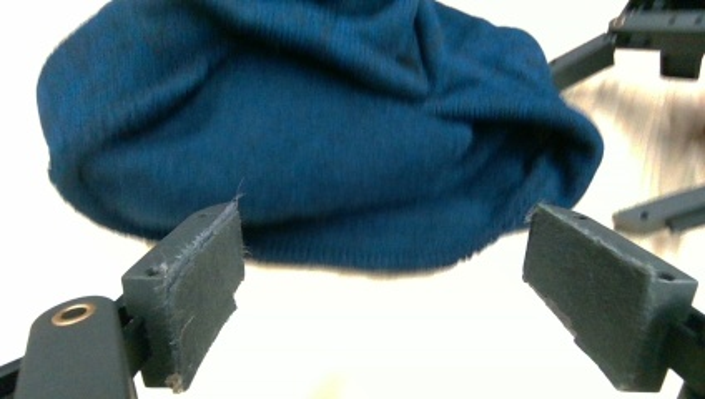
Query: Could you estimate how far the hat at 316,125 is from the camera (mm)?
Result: 141 millimetres.
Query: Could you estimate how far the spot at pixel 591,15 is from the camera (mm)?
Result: 285 millimetres.
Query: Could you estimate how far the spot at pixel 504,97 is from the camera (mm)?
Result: 152 millimetres.
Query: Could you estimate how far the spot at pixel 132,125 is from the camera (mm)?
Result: 133 millimetres.
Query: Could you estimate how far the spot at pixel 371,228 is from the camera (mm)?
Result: 158 millimetres.
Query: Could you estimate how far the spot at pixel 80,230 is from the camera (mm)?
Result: 150 millimetres.
